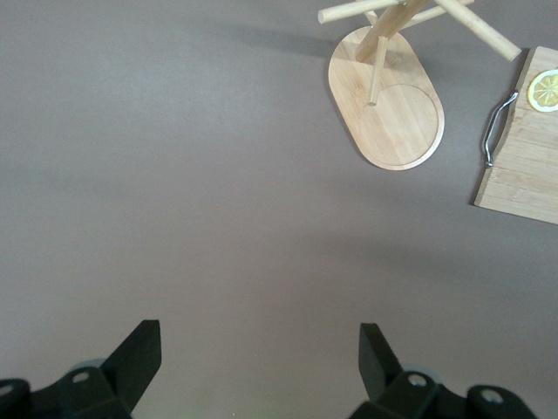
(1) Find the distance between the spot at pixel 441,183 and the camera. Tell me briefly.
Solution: About 539 mm from the camera.
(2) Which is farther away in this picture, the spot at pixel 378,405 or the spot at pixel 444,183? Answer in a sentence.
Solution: The farther one is the spot at pixel 444,183.
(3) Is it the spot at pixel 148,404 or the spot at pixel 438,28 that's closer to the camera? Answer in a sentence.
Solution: That's the spot at pixel 438,28.
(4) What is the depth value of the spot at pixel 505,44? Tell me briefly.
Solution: Looks like 243 mm.
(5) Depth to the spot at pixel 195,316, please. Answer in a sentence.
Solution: The spot at pixel 195,316 sits about 605 mm away.
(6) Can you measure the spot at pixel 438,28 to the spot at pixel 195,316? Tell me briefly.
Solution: About 607 mm, straight-line.
